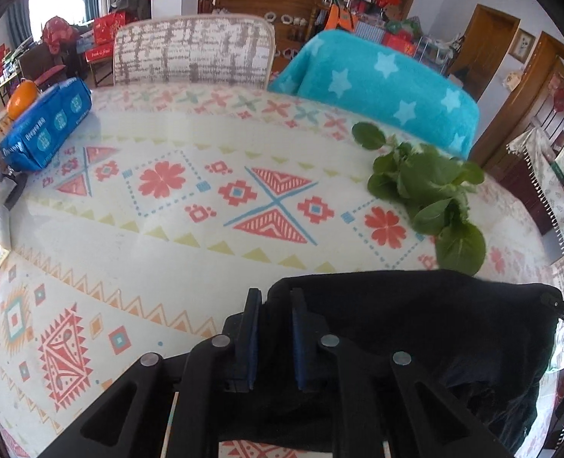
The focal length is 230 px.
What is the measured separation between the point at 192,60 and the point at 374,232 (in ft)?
1.590

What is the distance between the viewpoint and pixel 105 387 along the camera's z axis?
11.3 centimetres

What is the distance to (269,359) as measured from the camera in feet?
0.335

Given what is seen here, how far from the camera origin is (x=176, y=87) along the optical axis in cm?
33.5

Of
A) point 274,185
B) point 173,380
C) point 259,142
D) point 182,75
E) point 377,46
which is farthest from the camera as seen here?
point 182,75

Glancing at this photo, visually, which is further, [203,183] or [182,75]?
[182,75]

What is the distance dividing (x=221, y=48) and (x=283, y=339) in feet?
1.678

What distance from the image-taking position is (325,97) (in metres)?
0.445

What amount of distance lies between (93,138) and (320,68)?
0.443m

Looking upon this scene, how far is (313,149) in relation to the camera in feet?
0.942

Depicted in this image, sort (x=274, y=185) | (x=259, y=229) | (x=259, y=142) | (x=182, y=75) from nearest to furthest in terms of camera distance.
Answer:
(x=259, y=229) → (x=274, y=185) → (x=259, y=142) → (x=182, y=75)

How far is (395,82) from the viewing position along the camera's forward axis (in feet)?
1.253

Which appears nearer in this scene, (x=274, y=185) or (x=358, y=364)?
(x=358, y=364)

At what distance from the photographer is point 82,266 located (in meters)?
0.159

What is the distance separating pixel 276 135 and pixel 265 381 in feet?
0.907

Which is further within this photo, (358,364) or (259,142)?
(259,142)

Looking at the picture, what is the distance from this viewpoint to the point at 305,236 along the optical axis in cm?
21.9

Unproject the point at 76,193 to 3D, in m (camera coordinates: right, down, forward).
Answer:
(-0.242, -0.044, 0.195)

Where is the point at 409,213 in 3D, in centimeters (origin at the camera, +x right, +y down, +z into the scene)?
(15.6, -1.9, 25.7)

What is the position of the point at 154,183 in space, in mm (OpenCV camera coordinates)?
(-135, -49, 220)

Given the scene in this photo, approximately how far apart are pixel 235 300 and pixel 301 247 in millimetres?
76

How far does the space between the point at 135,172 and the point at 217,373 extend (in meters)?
0.245

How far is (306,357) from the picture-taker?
6.9 cm
